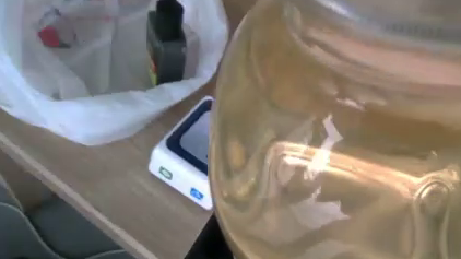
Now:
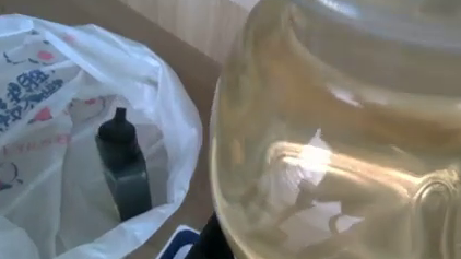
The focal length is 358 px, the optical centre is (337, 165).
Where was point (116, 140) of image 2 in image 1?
[170, 12]
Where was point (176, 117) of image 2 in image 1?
[210, 13]
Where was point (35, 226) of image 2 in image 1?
[90, 81]
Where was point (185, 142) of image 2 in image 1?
[215, 34]
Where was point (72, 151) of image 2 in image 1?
[118, 31]
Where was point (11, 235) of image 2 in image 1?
[74, 81]
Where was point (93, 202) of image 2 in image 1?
[133, 74]
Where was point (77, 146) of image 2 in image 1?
[122, 28]
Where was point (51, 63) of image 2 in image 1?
out of view
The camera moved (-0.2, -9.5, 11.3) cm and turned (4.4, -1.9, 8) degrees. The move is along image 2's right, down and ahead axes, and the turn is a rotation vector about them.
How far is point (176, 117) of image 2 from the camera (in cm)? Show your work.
Same point in image 1: (210, 13)
Lens distortion: small
Without the rotation = (210, 13) rotated by (-4.4, 1.9, -8) degrees = (209, 63)
Parallax in y = 63 - 117 = -54 px
Pixels from centre = 63 - 165 = -102 px
Depth = (focal length × move down - pixels from centre × move ahead) / parallax = (358 × (-9.5) - (-102) × 11.3) / (-54) = (-3401 - (-1152.6)) / (-54) = -2248.4 / (-54) = 41.6 cm
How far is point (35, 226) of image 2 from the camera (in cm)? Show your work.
Same point in image 1: (90, 81)
Lens distortion: small
Without the rotation = (90, 81) rotated by (-4.4, 1.9, -8) degrees = (103, 144)
Parallax in y = 144 - 226 = -82 px
Pixels from centre = 144 - 165 = -21 px
Depth = (focal length × move down - pixels from centre × move ahead) / parallax = (358 × (-9.5) - (-21) × 11.3) / (-82) = (-3401 - (-237.3)) / (-82) = -3163.7 / (-82) = 38.6 cm
